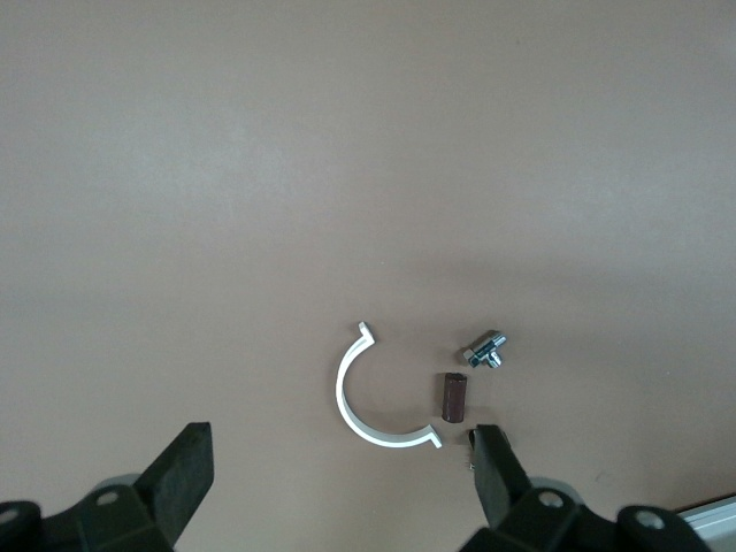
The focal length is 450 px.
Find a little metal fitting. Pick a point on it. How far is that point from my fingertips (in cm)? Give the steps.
Where the fingertips would meet: at (343, 449), depth ≈ 16.4 cm
Little metal fitting: at (484, 353), depth ≈ 58.6 cm
Forward = object depth - fingertip depth = 58.6 - 16.4 = 42.2 cm
Right of the fingertips ≈ 15.9 cm
Down from the fingertips ≈ 3.3 cm
Distance = sqrt(forward^2 + right^2 + down^2) = sqrt(42.2^2 + 15.9^2 + 3.3^2) = 45.2 cm
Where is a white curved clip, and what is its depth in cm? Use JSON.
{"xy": [384, 439], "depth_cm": 60.3}
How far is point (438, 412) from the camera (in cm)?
61.5
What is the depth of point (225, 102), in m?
0.545
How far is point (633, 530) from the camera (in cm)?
9.3
